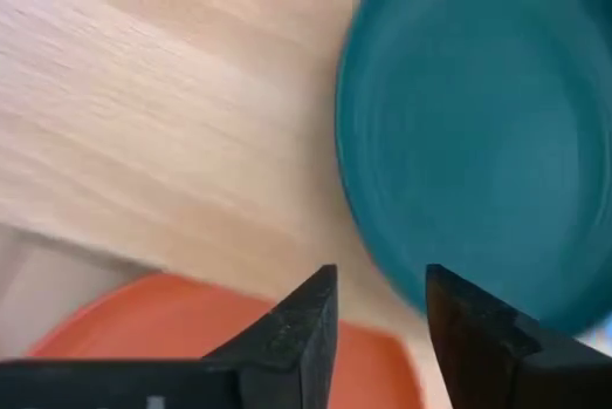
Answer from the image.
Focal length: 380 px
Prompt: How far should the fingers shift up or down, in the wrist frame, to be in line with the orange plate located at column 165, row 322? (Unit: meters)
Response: 0.053 meters down

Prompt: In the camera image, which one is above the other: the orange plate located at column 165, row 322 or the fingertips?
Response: the fingertips

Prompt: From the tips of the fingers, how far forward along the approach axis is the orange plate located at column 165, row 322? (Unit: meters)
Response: approx. 0.050 meters

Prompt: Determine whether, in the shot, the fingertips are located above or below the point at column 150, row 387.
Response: above

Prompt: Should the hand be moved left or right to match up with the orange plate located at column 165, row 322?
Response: left

